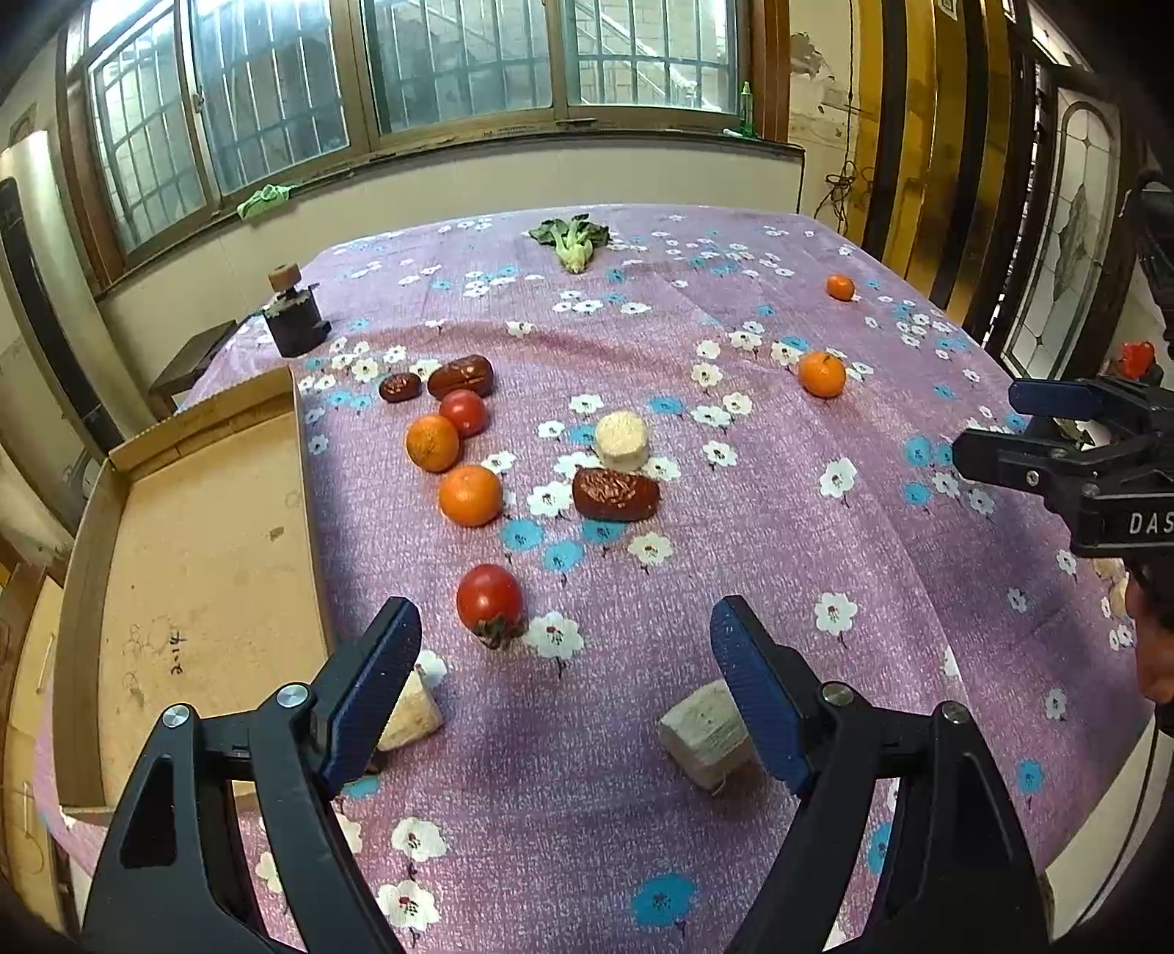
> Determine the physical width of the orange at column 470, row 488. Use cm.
3.3cm
